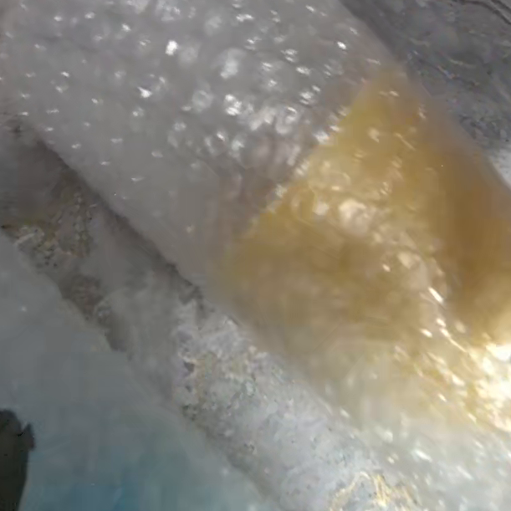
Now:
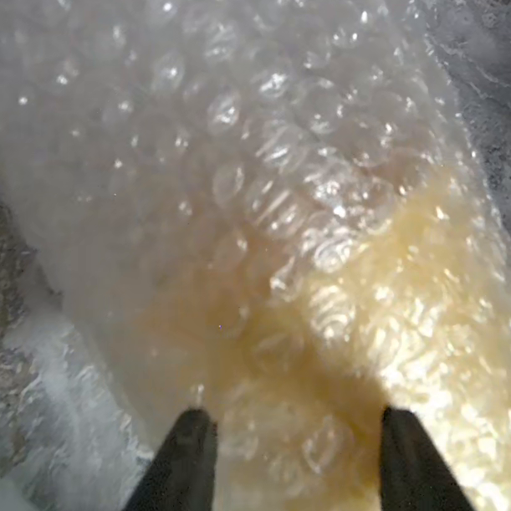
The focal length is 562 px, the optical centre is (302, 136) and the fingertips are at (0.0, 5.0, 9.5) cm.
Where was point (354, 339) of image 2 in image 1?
[335, 218]
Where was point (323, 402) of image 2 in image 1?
[327, 268]
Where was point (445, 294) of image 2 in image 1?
[397, 176]
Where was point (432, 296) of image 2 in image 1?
[387, 178]
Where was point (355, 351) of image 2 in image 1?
[339, 226]
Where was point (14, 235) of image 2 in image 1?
[84, 190]
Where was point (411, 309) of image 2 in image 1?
[372, 191]
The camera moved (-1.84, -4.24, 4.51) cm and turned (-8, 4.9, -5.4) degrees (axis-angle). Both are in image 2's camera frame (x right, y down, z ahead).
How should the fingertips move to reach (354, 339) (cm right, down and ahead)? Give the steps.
In image 1: (335, 218)
Lens distortion: small
Without the rotation = (335, 218) rotated by (8, -4.9, 5.4) degrees = (283, 139)
Disparity in y = 139 - 339 = -200 px
Pixels from centre = 139 - 136 = 3 px
Depth = (focal length × move down - pixels from centre × move ahead) / disparity = (562 × (-4.24) - 3 × 4.51) / (-200) = (-2382.88 - 13.53) / (-200) = -2396.41 / (-200) = 12.0 cm
Right of the camera ≈ 1.1 cm
Down from the camera ≈ 4.0 cm
From the fingertips = (right, down, depth) - fingertips = (1.1, 4.0, 12.0) - (0.0, 5.0, 9.5) = (1.1, -1.0, 2.5) cm
Between the fingers? no
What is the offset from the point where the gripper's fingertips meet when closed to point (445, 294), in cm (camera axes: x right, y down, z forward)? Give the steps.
In image 1: (397, 176)
Lens distortion: small
Without the rotation = (397, 176) rotated by (8, -4.9, 5.4) degrees = (348, 104)
Disparity in y = 104 - 294 = -190 px
Pixels from centre = 104 - 136 = -32 px
Depth = (focal length × move down - pixels from centre × move ahead) / disparity = (562 × (-4.24) - (-32) × 4.51) / (-190) = (-2382.88 - (-144.32)) / (-190) = -2238.56 / (-190) = 11.8 cm
Right of the camera ≈ 3.0 cm
Down from the camera ≈ 3.1 cm
From the fingertips = (right, down, depth) - fingertips = (3.0, 3.1, 11.8) - (0.0, 5.0, 9.5) = (3.0, -1.9, 2.3) cm
Between the fingers? no
